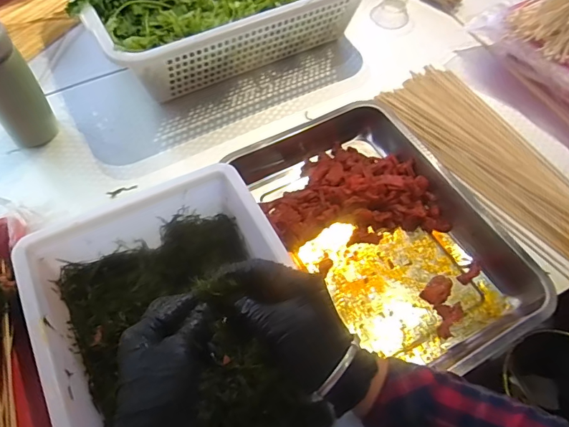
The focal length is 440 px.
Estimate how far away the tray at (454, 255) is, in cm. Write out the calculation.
Edge pixels: (281, 132), (502, 353)
Real span ≈ 38.7 cm
Apparent span = √((502 − 281)² + (353 − 132)²) = 313 px
Distance = focal length × real span ÷ apparent span = 440 × 38.7 ÷ 313 = 54.4 cm
